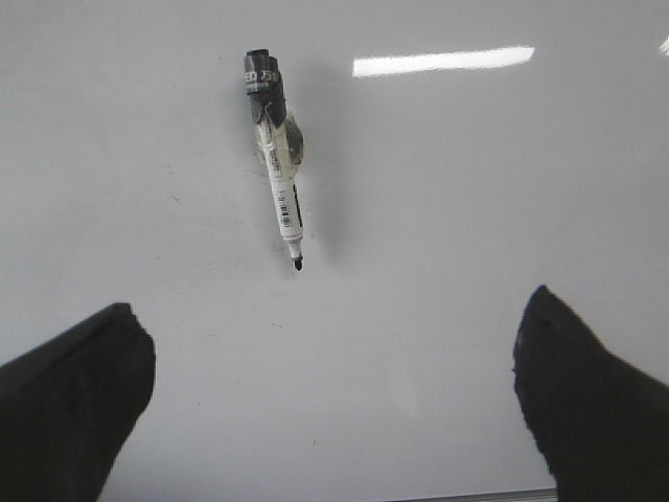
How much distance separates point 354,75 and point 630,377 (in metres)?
0.272

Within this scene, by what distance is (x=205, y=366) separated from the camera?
1.198 feet

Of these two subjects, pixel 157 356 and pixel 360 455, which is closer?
pixel 157 356

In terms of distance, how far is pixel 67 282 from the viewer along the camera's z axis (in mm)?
345

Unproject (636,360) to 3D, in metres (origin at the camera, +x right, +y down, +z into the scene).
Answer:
(0.220, 0.097, 0.378)

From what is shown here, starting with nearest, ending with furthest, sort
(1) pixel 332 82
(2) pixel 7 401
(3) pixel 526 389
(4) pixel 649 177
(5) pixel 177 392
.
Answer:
(2) pixel 7 401
(3) pixel 526 389
(1) pixel 332 82
(4) pixel 649 177
(5) pixel 177 392

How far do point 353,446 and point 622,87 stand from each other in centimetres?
31.1

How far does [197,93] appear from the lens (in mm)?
317

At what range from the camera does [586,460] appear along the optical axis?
8.0 cm

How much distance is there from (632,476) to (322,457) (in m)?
0.354

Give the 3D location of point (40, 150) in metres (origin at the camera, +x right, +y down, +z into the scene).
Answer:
(-0.183, -0.048, 0.321)

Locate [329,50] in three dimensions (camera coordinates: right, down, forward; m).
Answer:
(-0.003, -0.108, 0.314)

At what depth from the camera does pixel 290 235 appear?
0.318 m

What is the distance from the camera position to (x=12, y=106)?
1.030 ft

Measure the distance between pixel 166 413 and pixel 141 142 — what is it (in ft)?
0.639

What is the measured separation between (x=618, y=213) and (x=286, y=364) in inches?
9.87

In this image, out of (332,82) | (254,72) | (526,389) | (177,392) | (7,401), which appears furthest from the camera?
(177,392)

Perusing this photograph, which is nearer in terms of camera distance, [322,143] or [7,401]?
[7,401]

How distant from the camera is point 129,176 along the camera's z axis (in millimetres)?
328

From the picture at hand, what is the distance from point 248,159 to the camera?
12.93 inches

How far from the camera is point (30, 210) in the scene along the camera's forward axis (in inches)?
13.03

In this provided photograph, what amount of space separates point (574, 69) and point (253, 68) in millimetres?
199
